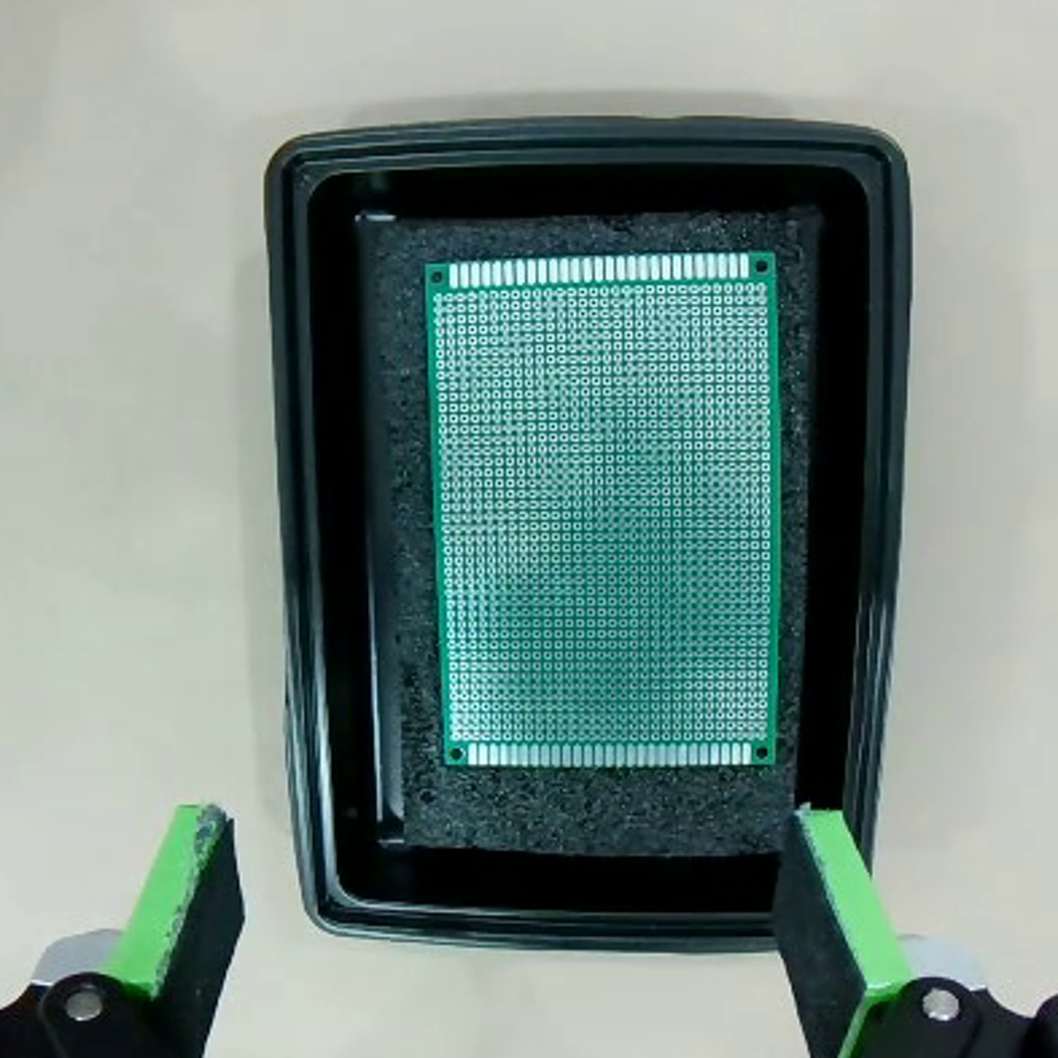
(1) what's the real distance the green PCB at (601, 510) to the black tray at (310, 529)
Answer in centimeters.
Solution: 6.5 cm
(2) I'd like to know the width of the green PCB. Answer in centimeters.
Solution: 7.8 cm
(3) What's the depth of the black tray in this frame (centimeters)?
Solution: 21.4 cm
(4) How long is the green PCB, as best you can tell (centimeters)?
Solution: 11.8 cm
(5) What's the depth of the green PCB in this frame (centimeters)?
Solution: 21.8 cm
